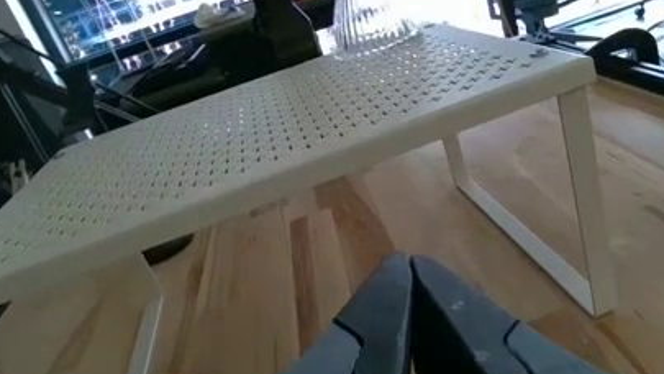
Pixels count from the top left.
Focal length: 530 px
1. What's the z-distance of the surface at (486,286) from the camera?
14.0 inches
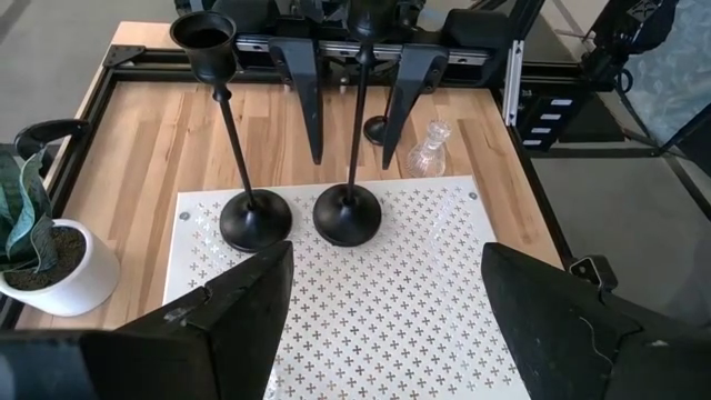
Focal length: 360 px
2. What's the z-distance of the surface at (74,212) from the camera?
20.0 inches
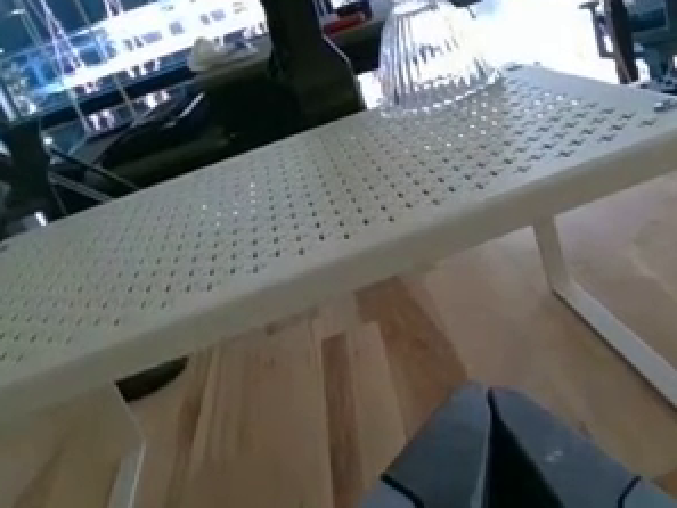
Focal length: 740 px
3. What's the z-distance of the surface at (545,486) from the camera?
2.8 inches
